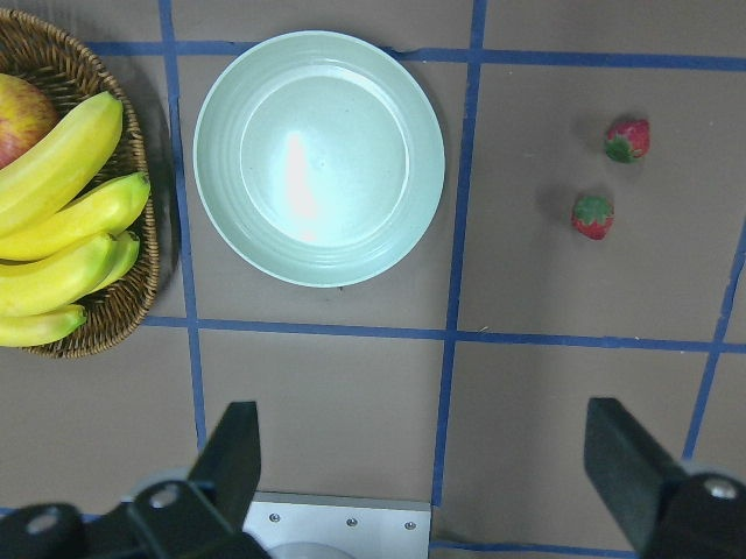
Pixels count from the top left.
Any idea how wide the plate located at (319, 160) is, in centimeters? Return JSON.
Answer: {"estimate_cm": 19.5}
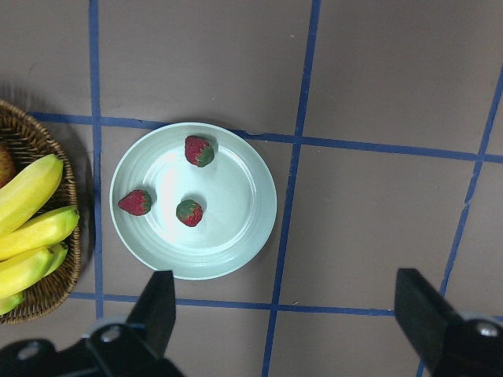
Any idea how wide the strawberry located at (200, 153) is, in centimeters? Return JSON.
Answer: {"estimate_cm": 3.2}
